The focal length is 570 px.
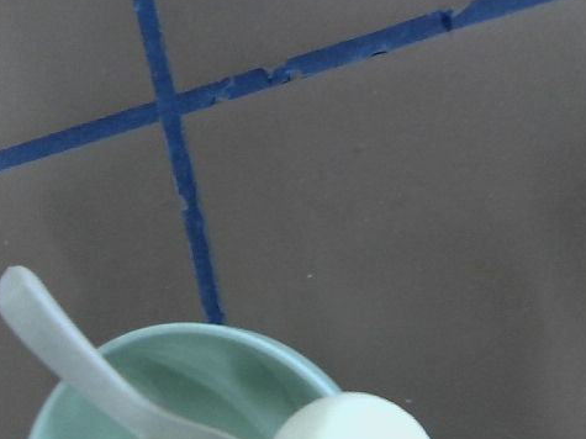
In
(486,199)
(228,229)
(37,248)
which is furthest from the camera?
(37,248)

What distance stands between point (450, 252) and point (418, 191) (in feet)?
0.090

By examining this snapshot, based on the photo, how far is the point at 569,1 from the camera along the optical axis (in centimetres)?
21.6

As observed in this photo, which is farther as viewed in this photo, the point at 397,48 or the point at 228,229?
the point at 228,229

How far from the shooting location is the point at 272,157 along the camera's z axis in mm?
248

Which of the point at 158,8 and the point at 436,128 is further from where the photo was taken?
the point at 158,8

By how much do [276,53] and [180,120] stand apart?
0.174 feet

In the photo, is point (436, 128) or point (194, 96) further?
point (194, 96)

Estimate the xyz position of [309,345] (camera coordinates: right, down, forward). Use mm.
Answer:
(7, 54, 244)

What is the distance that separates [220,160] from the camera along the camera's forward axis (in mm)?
254

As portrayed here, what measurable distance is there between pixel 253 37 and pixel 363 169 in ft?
0.251

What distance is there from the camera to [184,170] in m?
0.259

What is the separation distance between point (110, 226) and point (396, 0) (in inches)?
6.41

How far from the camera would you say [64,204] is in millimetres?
275

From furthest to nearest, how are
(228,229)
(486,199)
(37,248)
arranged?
(37,248) > (228,229) > (486,199)

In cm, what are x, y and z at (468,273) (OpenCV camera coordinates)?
(7.0, 2.1, 22.6)

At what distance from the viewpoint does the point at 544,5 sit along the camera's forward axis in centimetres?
21.8

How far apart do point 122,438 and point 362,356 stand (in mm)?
104

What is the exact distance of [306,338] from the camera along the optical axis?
244 mm

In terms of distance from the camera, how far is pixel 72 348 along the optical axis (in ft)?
0.710

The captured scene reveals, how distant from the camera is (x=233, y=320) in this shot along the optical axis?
0.830ft

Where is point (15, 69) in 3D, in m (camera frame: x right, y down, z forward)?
(-0.137, -0.074, 0.283)

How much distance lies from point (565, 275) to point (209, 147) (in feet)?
0.514
